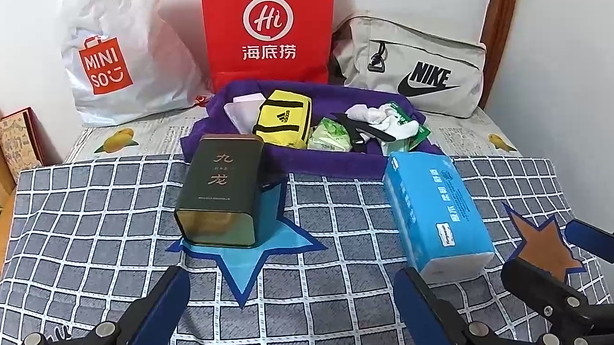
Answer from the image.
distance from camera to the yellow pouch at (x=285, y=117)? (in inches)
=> 16
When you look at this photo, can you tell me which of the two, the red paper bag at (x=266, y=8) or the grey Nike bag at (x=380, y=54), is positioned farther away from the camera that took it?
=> grey Nike bag
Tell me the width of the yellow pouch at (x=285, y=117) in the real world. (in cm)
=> 7
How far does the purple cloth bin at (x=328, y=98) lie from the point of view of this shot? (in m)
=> 0.51
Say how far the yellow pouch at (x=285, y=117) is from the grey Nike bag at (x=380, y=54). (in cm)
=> 25
